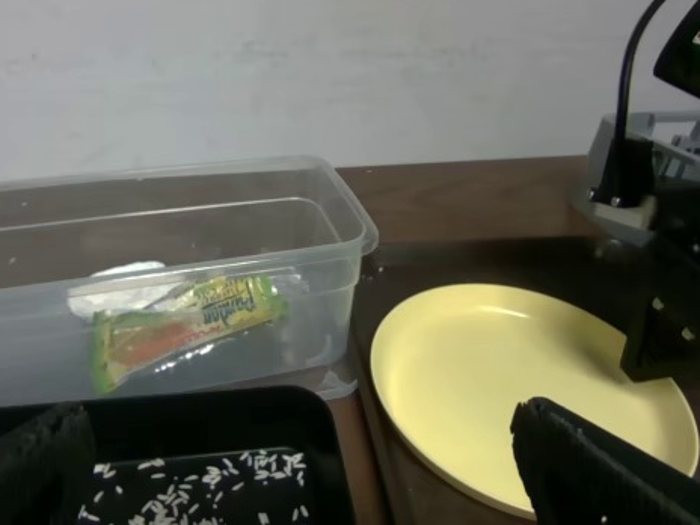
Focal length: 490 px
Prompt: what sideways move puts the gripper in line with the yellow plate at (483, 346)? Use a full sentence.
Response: In the left-right direction, the yellow plate is displaced from the claw by 13.0 cm to the right.

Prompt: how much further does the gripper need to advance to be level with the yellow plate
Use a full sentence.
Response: Along the gripper's pointing direction, the yellow plate lies ahead of the fingertips by 21.2 cm.

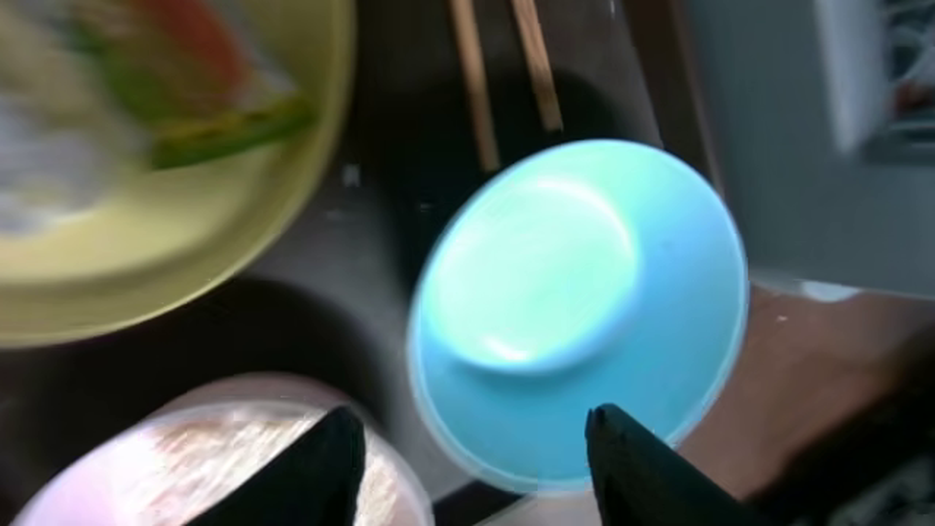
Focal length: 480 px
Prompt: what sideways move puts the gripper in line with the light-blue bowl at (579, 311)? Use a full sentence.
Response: In the left-right direction, the light-blue bowl is displaced from the claw by 4.6 cm to the right.

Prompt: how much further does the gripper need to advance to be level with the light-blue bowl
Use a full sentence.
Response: Along the gripper's pointing direction, the light-blue bowl lies ahead of the fingertips by 9.9 cm.

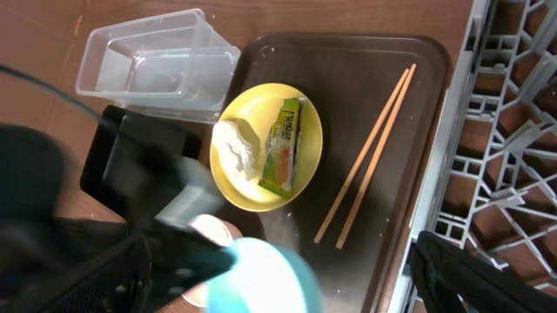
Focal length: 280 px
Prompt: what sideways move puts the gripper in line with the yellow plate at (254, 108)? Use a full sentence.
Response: In the left-right direction, the yellow plate is displaced from the claw by 3.6 cm to the left.

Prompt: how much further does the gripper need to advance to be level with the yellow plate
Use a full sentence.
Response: Along the gripper's pointing direction, the yellow plate lies ahead of the fingertips by 35.9 cm.

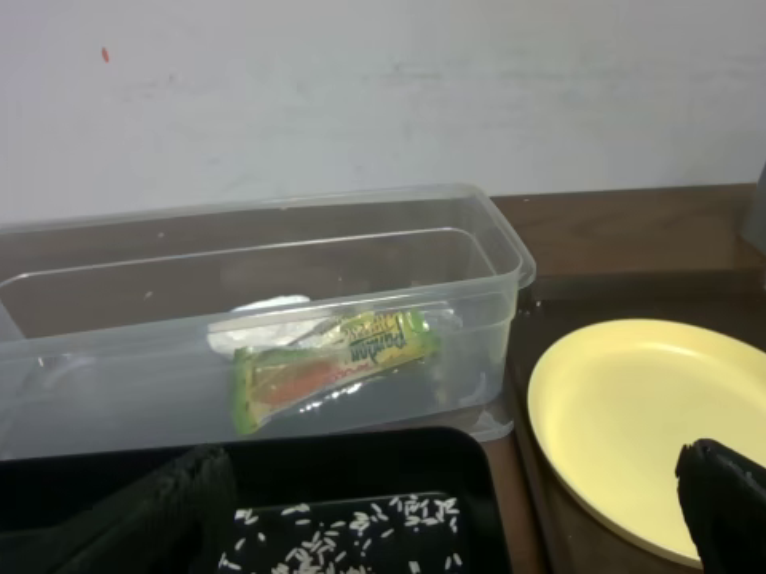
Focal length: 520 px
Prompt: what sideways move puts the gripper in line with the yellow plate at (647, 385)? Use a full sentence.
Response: In the left-right direction, the yellow plate is displaced from the claw by 13.0 cm to the right.

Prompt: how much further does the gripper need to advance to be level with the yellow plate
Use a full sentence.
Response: Along the gripper's pointing direction, the yellow plate lies ahead of the fingertips by 21.2 cm.

